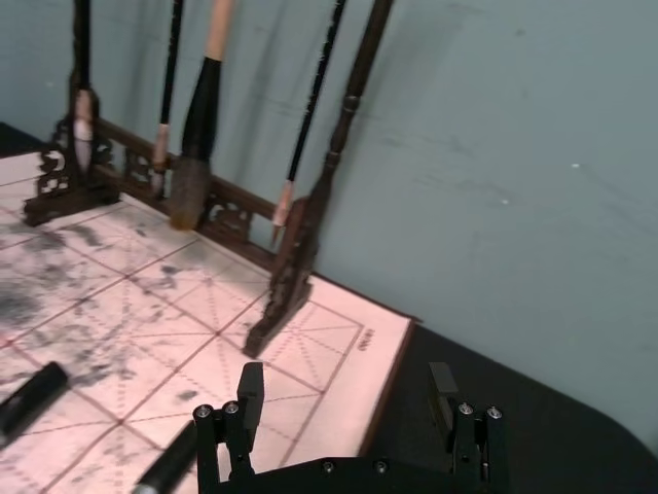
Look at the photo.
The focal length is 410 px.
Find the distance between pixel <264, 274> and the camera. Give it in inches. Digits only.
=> 16.7
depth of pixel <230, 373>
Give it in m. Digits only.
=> 0.303
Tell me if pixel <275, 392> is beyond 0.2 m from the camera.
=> Yes.
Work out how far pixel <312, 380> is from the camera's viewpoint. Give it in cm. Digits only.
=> 31.9
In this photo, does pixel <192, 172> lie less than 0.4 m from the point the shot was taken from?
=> Yes.
